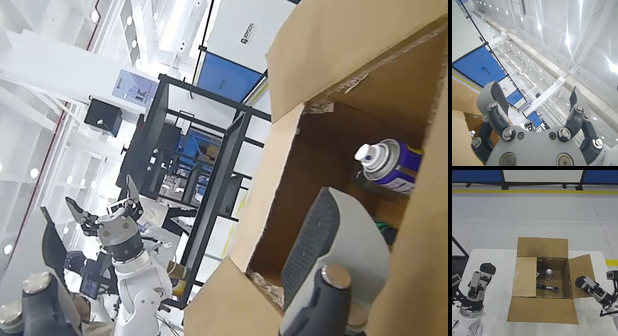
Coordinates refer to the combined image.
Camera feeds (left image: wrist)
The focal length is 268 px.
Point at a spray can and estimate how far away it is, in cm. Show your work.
Position in the image: (386, 159)
Edge pixels: (379, 185), (396, 140)
Apparent size = √((396 − 379)² + (185 − 140)²) = 48 px
True size ≈ 4.6 cm
Depth = focal length × true size ÷ apparent size = 268 × 4.6 ÷ 48 = 25.7 cm
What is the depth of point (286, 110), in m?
0.396
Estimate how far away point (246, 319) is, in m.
0.270
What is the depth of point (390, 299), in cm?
14.4
